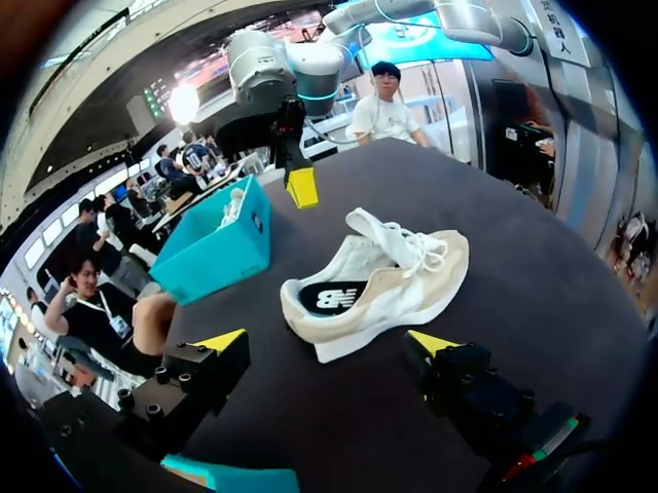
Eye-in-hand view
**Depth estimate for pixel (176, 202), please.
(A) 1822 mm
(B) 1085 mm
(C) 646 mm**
A

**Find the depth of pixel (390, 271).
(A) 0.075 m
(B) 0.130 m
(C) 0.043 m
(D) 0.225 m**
D

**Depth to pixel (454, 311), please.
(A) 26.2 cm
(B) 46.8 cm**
A

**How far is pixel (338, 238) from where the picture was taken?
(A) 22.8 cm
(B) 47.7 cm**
B

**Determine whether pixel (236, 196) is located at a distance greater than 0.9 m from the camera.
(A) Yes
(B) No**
B

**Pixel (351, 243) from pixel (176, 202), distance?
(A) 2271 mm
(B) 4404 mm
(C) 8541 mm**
A

